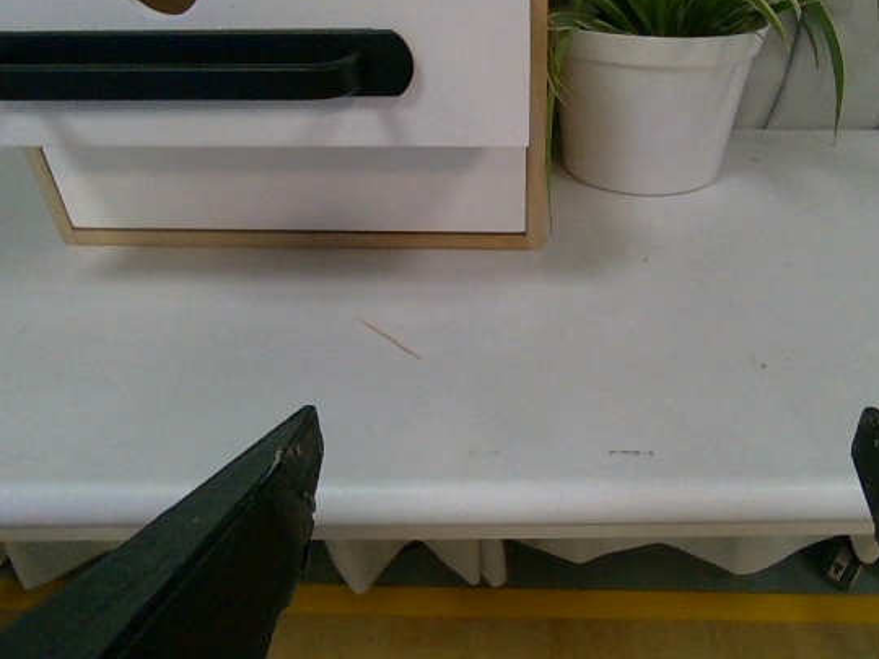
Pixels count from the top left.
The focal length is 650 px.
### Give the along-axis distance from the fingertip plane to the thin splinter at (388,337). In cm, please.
Around 23.0cm forward.

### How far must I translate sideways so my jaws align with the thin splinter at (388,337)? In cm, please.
It comes to 8.6cm left.

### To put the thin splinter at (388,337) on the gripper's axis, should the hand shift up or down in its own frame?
Move the gripper down.

